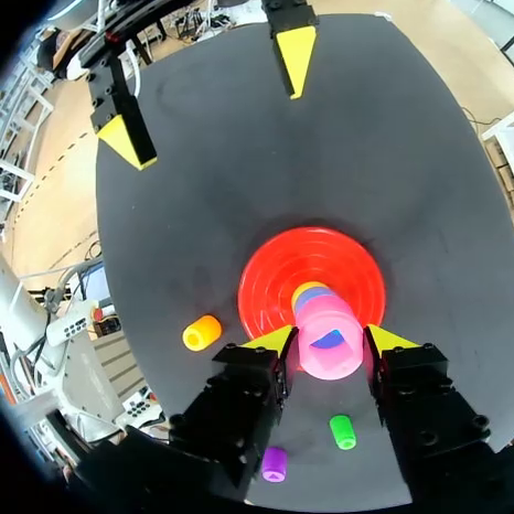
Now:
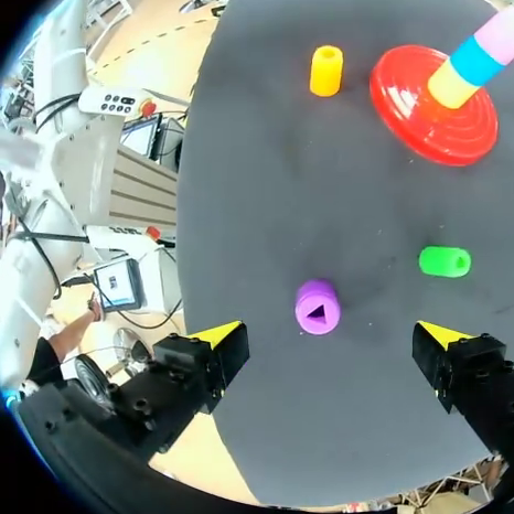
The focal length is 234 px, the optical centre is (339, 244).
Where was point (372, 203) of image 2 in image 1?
[282, 408]
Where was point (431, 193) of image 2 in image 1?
[324, 387]
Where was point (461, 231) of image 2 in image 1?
[359, 398]
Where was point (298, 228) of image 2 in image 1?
hidden
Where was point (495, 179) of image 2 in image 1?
hidden
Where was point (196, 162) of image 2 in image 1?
[166, 399]
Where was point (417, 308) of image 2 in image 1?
hidden
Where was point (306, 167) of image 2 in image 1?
hidden
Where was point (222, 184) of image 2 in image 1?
hidden
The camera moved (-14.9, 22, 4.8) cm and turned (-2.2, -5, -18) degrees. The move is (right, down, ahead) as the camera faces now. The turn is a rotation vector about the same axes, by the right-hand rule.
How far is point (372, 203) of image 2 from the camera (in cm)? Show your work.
Same point in image 1: (282, 408)
Lens distortion: too large to triangulate
Depth by eye ≈ 22.0 cm
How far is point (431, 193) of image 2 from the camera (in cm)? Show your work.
Same point in image 1: (324, 387)
Lens distortion: too large to triangulate
Depth by eye ≈ 22.8 cm
